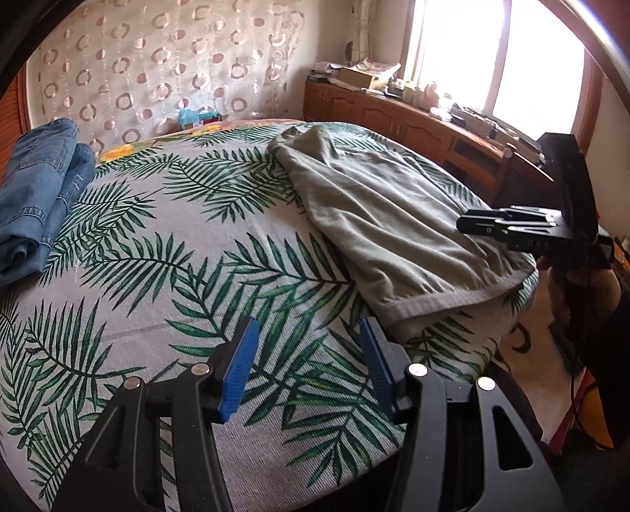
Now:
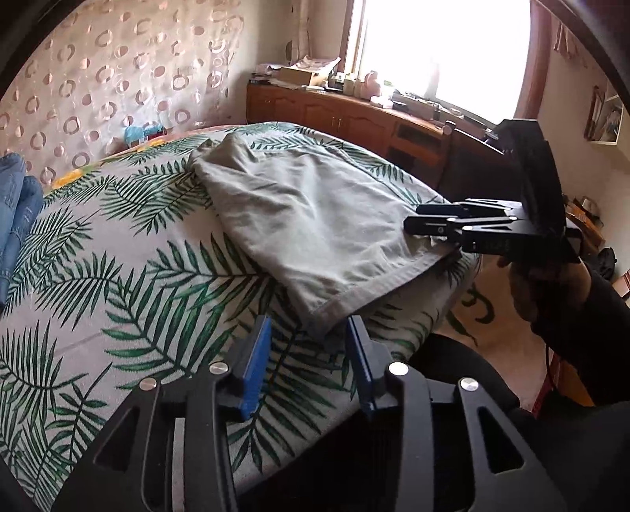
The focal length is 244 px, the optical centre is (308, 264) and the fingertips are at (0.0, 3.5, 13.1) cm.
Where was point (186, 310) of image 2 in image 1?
[272, 311]
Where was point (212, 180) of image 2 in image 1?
[303, 171]
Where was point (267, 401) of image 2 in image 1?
[354, 414]
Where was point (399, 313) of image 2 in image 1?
[472, 337]
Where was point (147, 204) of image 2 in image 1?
[220, 190]
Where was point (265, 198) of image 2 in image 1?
[355, 200]
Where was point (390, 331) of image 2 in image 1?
[464, 354]
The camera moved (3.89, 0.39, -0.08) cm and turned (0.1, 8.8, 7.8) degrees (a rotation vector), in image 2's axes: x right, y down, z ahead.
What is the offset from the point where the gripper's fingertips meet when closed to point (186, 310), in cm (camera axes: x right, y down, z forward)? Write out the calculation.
Same point in image 1: (272, 311)
Lens distortion: too large to triangulate
Depth ≈ 14.3 cm
Right of the camera ≈ -8.0 cm
Down from the camera ≈ 2.9 cm
From the fingertips = (right, down, depth) - fingertips = (-8.0, 2.9, 14.3) - (0.0, 3.5, 13.1) = (-8.0, -0.6, 1.2) cm
If I closed now, would that point be between the fingertips? no
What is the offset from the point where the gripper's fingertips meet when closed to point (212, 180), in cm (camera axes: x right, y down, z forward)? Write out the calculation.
Same point in image 1: (303, 171)
Lens distortion: too large to triangulate
Depth ≈ 21.4 cm
Right of the camera ≈ -9.3 cm
Down from the camera ≈ -8.2 cm
From the fingertips = (right, down, depth) - fingertips = (-9.3, -8.2, 21.4) - (0.0, 3.5, 13.1) = (-9.3, -11.7, 8.3) cm
If I closed now, would that point be between the fingertips? no
